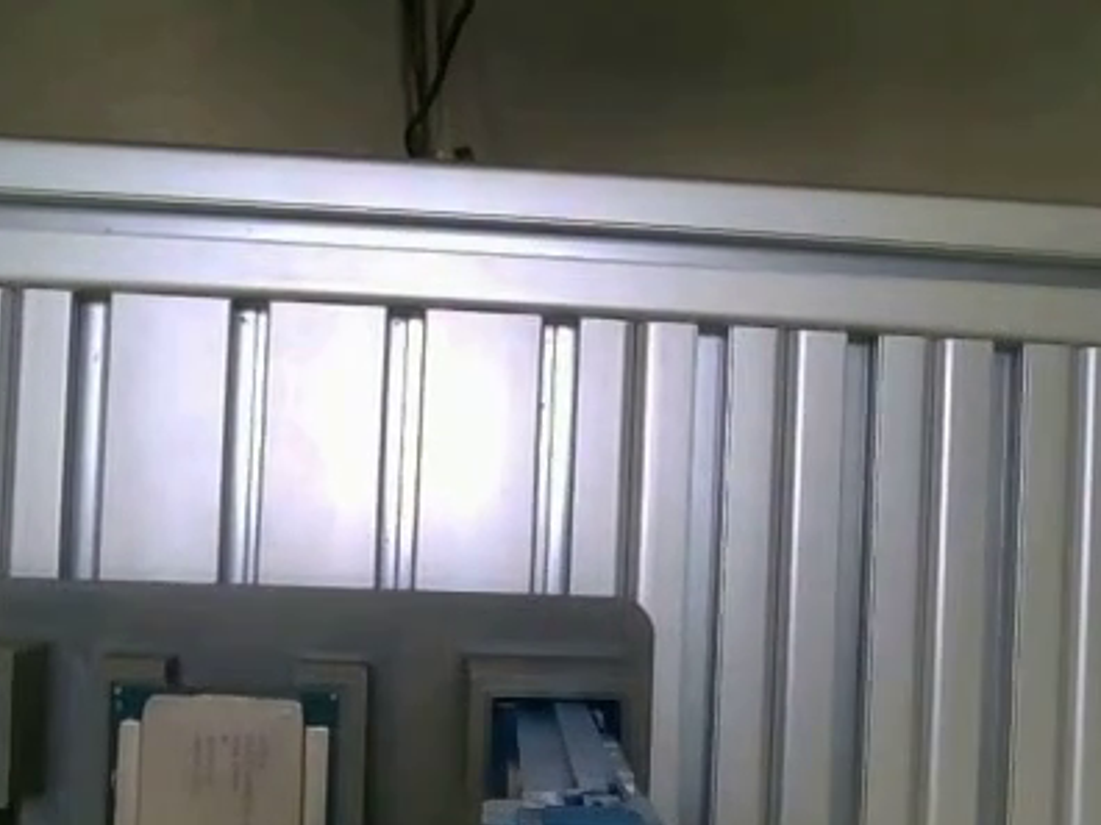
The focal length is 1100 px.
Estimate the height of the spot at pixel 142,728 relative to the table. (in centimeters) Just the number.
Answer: 2.6
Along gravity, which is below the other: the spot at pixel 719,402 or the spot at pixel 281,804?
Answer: spot at pixel 719,402
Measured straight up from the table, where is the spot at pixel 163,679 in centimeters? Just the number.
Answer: 2.0
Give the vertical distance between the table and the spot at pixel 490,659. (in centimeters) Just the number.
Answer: 1.7
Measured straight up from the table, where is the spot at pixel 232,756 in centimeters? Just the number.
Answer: 2.6
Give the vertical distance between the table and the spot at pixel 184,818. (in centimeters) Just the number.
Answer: 2.7
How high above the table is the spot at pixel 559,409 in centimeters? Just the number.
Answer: 0.0
